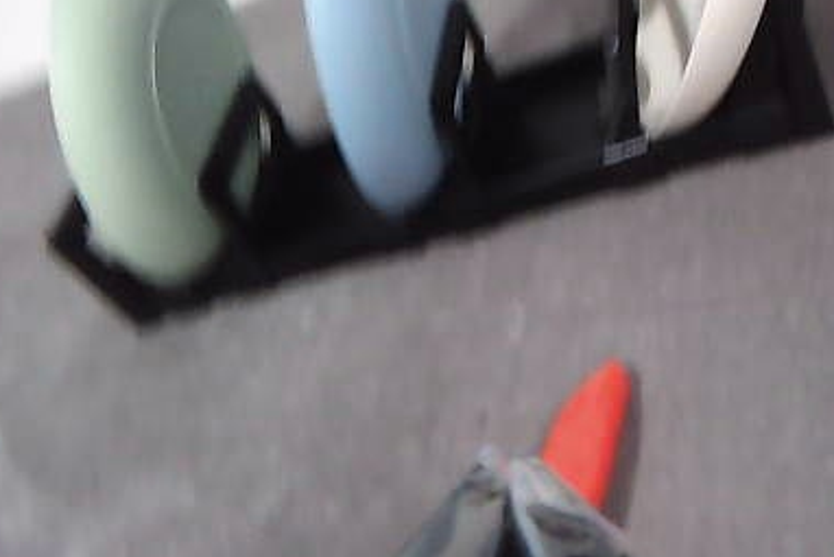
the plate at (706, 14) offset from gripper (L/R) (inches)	right by 3.0
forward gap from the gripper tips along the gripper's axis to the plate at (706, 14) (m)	0.276
